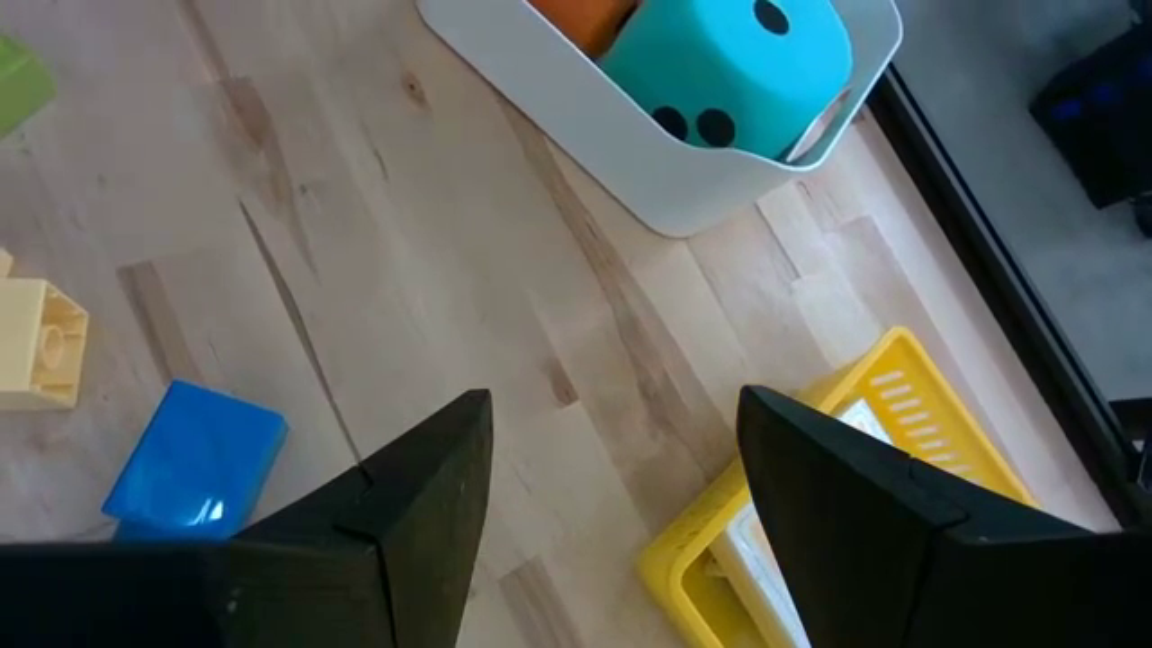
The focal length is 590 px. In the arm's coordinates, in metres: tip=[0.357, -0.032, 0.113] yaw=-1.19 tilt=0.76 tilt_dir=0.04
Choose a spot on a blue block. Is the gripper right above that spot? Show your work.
Blue block: at (186, 492)
Going straight down, the gripper lands at: (501, 478)
Error right in the image: about -0.095 m
Error up in the image: about -0.011 m
Image right, in the arm's axes = (cos(yaw), sin(yaw)) = (cos(-1.19), sin(-1.19)) = (0.372, -0.928)
Image up, in the arm's axes = (-sin(yaw), cos(yaw)) = (0.928, 0.372)
Move = error right * image right + error up * image up = -0.095 * (0.372, -0.928) + (-0.011) * (0.928, 0.372) = (-0.046, 0.084) m
New position = tip + move = (0.357, -0.032) + (-0.046, 0.084) = (0.311, 0.052) m
Distance to move = sqrt((-0.046)^2 + 0.084^2) = 0.096 m
Lined up (within 0.02 m)? 0.096 >= 0.02, so no
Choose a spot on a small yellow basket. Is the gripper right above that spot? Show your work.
Small yellow basket: at (893, 378)
Going straight down, the gripper lands at: (501, 478)
Error right in the image: about 0.163 m
Error up in the image: about 0.045 m
Image right, in the arm's axes = (cos(yaw), sin(yaw)) = (cos(-1.19), sin(-1.19)) = (0.372, -0.928)
Image up, in the arm's axes = (-sin(yaw), cos(yaw)) = (0.928, 0.372)
Move = error right * image right + error up * image up = 0.163 * (0.372, -0.928) + 0.045 * (0.928, 0.372) = (0.102, -0.135) m
New position = tip + move = (0.357, -0.032) + (0.102, -0.135) = (0.459, -0.167) m
Distance to move = sqrt(0.102^2 + (-0.135)^2) = 0.169 m
Lined up (within 0.02 m)? 0.169 >= 0.02, so no
